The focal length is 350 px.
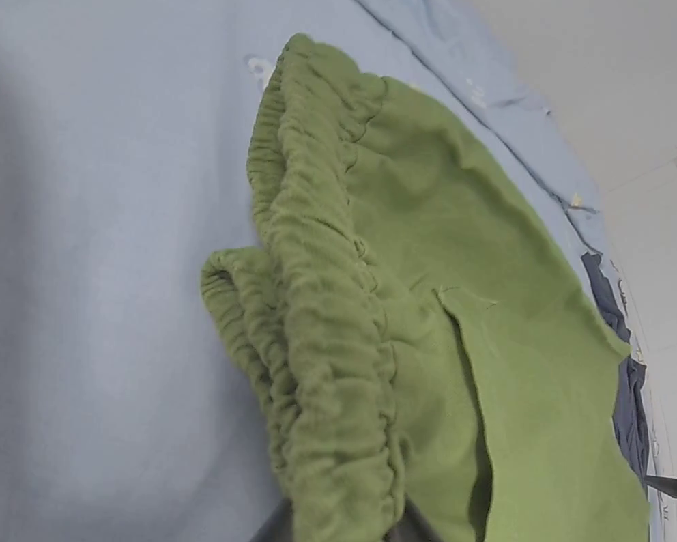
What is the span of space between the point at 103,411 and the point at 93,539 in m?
0.031

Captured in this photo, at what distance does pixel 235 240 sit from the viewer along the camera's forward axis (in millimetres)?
118

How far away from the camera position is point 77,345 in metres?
0.074

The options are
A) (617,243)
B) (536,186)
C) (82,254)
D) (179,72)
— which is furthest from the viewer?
(617,243)

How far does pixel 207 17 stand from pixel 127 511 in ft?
0.708

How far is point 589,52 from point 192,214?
173.4 cm

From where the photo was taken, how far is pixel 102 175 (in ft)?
0.311

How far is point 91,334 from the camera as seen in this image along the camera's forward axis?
0.077m

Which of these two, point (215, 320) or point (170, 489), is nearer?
point (170, 489)

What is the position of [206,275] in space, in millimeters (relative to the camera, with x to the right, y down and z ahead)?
(-41, 1, 105)

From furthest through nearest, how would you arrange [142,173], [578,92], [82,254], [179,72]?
[578,92], [179,72], [142,173], [82,254]

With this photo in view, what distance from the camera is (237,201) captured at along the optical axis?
125 millimetres

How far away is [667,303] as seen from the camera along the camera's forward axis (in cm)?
80.4

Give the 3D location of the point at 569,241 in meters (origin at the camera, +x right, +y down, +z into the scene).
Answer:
(0.428, -0.064, 0.586)

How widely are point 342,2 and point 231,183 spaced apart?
30.6 cm

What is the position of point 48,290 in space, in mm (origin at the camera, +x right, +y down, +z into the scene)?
(-73, 3, 74)

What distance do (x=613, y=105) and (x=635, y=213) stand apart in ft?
2.040

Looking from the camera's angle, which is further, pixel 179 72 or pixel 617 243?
pixel 617 243

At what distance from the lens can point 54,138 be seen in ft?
0.290

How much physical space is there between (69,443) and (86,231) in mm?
56

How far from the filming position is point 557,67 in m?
1.244

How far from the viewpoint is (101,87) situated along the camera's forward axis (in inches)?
4.16

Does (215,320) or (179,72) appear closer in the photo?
(215,320)
